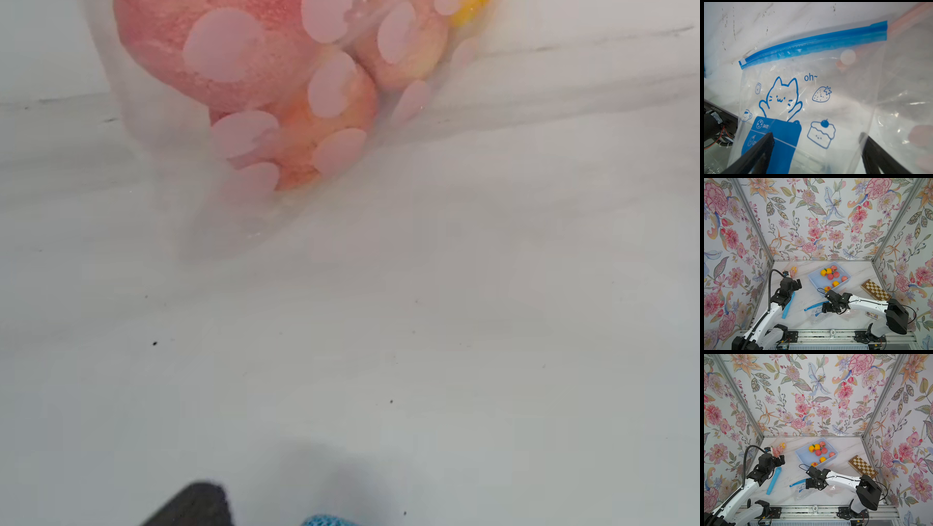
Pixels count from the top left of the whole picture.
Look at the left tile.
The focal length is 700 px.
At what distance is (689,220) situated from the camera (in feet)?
1.048

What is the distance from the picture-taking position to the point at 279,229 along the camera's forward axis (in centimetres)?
33.3

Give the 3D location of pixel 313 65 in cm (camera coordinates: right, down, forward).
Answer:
(-1.2, -6.6, 25.8)

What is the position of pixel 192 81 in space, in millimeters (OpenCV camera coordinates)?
(-48, -56, 245)

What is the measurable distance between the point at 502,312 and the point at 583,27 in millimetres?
165

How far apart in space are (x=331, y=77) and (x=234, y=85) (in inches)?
1.43

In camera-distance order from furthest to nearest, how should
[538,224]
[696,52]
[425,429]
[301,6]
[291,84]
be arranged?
[696,52]
[538,224]
[425,429]
[291,84]
[301,6]

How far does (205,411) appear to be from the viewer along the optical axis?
0.308 meters

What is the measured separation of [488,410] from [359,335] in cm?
6.1

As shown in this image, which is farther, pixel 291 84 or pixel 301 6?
pixel 291 84

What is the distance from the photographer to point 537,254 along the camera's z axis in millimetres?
320

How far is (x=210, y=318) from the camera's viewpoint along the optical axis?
321mm

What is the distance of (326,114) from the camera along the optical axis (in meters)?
0.279

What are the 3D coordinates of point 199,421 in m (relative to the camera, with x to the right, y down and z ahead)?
(-0.051, 0.053, 0.307)

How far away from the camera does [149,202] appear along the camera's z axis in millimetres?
342

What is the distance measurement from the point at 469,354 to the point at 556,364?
38 millimetres

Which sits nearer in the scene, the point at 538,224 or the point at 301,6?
the point at 301,6

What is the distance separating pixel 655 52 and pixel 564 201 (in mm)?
110

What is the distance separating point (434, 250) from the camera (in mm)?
324

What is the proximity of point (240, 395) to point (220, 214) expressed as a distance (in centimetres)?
7.4

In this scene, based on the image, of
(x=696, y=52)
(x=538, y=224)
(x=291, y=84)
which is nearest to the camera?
(x=291, y=84)

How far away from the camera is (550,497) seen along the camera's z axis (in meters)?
0.283
